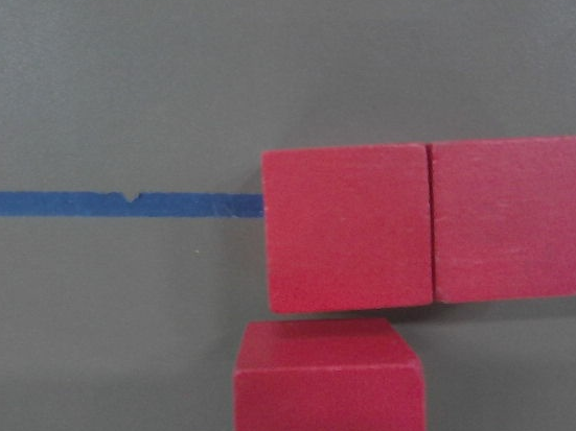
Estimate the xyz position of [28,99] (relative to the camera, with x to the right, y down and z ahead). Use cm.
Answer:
(-10.3, -4.6, 19.2)

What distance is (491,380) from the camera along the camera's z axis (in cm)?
20.1

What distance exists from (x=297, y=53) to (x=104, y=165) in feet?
0.293

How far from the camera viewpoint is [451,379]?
20.1 centimetres

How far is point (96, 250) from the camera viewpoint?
0.195m

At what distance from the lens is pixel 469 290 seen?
0.493 feet

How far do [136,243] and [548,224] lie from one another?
0.489ft

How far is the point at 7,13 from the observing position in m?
0.190

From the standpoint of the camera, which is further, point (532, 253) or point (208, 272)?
point (208, 272)

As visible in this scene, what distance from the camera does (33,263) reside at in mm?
195

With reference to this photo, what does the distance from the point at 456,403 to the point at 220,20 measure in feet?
0.603

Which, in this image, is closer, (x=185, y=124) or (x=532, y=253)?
(x=532, y=253)

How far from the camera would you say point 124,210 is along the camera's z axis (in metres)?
0.195

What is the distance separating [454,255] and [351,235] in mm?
32

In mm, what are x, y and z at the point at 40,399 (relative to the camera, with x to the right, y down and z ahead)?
(-101, 75, 198)

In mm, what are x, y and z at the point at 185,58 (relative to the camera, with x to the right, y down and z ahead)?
(-41, -63, 193)

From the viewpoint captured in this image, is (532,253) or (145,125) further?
(145,125)

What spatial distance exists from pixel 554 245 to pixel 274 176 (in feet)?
0.294

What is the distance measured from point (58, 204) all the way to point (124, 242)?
31 mm

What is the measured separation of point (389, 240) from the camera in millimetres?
150

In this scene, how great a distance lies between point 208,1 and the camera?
0.631 ft
